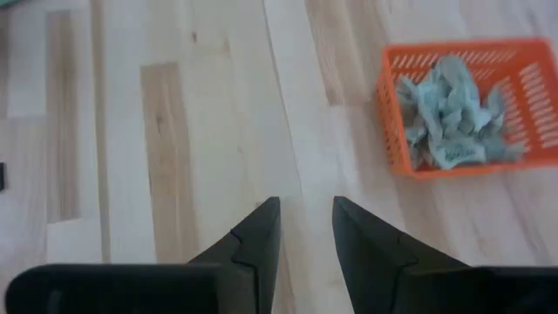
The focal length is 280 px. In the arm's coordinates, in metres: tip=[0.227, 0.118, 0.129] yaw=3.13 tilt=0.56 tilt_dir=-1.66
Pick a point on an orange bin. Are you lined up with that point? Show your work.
Orange bin: at (510, 62)
Spot straight below the gripper: (283, 213)
Offset right in the picture ≈ 0.213 m
Offset up in the picture ≈ 0.138 m
Picture right, in the arm's axes = (cos(yaw), sin(yaw)) = (cos(3.13), sin(3.13)) = (-1.000, 0.012)
Picture up, in the arm's axes = (-sin(yaw), cos(yaw)) = (-0.012, -1.000)
Move = offset right * picture right + offset up * picture up = 0.213 * (-1.000, 0.012) + 0.138 * (-0.012, -1.000) = (-0.215, -0.135) m
New position = tip + move = (0.227, 0.118) + (-0.215, -0.135) = (0.012, -0.017) m
Length of the move = sqrt((-0.215)^2 + (-0.135)^2) = 0.254 m
Lined up (within 0.02 m)? 0.254 >= 0.02, so no
